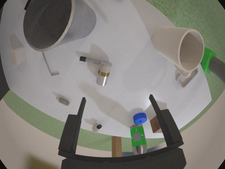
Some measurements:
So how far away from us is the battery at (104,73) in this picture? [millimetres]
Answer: About 166 mm.
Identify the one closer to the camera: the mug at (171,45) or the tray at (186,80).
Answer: The mug sits closer.
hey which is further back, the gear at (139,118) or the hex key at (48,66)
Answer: The gear is further.
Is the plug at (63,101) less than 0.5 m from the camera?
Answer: yep
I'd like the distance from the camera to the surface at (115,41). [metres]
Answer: Looks like 0.153 m.
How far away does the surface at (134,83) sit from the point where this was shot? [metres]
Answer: Roughly 0.212 m from the viewpoint.
